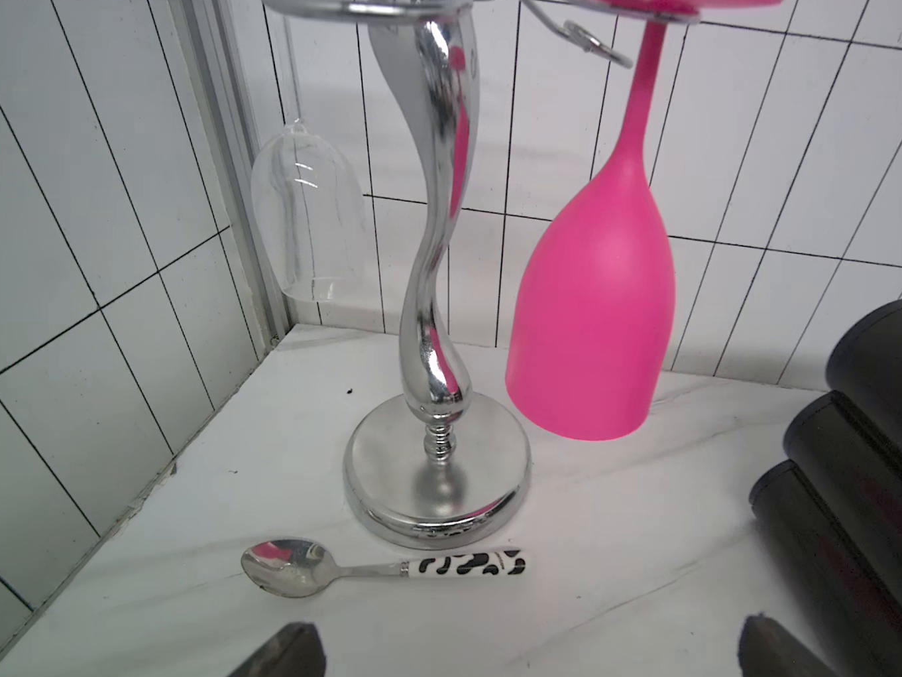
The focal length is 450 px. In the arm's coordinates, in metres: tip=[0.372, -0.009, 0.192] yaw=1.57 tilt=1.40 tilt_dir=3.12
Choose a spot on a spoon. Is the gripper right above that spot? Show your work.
Spoon: at (386, 569)
Where the gripper would land: below the image
Error right in the image ≈ -0.062 m
Error up in the image ≈ 0.122 m
Image right, in the arm's axes = (cos(yaw), sin(yaw)) = (cos(1.57), sin(1.57)) = (0.001, 1.000)
Image up, in the arm's axes = (-sin(yaw), cos(yaw)) = (-1.000, 0.001)
Move = error right × image right + error up × image up = -0.062 × (0.001, 1.000) + 0.122 × (-1.000, 0.001) = (-0.122, -0.062) m
Target = tip + move = (0.372, -0.009) + (-0.122, -0.062) = (0.250, -0.071) m
Distance to move = √((-0.122)² + (-0.062)²) = 0.137 m
Lined up (within 0.02 m)? 0.137 ≥ 0.02, so no
